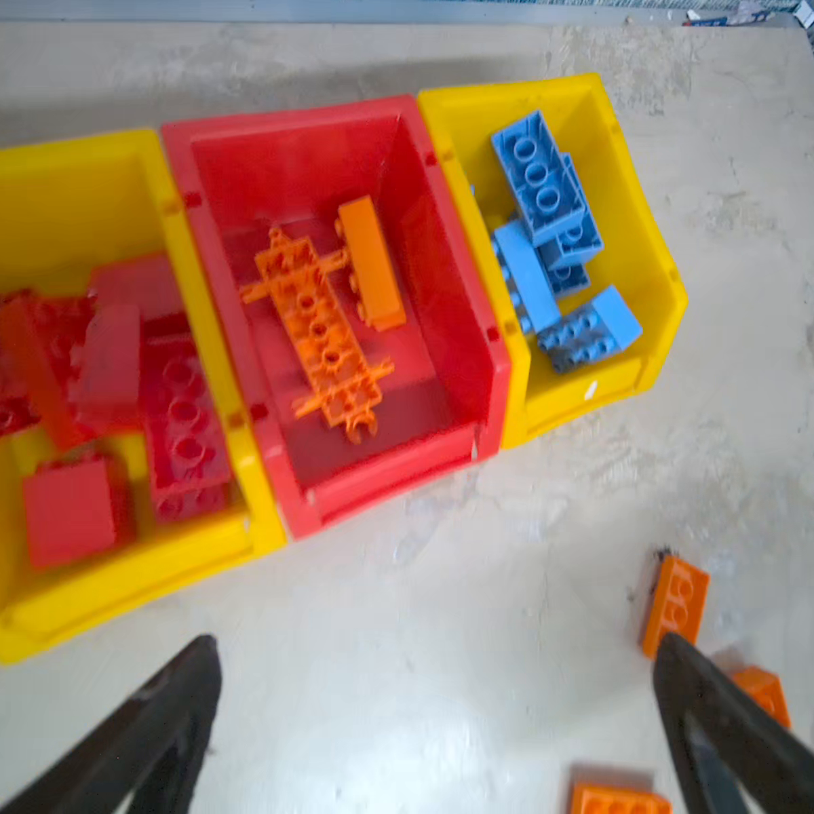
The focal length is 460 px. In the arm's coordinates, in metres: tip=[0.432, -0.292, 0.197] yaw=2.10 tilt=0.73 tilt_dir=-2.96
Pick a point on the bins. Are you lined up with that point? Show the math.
Bins: pixel (376, 487)
Going straight down, the gripper lands at: (349, 555)
Gap right in the image ≈ 0.009 m
Gap up in the image ≈ 0.034 m
Image right, in the arm's axes = (cos(yaw), sin(yaw)) = (cos(2.10), sin(2.10)) = (-0.505, 0.863)
Image up, in the arm's axes = (-sin(yaw), cos(yaw)) = (-0.863, -0.505)
Move = gap right · image right + gap up · image up = 0.009 · (-0.505, 0.863) + 0.034 · (-0.863, -0.505) = (-0.034, -0.009) m
Target = tip + move = (0.432, -0.292) + (-0.034, -0.009) = (0.398, -0.301) m
Distance to move = √((-0.034)² + (-0.009)²) = 0.035 m
Lined up (within 0.02 m)? 0.035 ≥ 0.02, so no
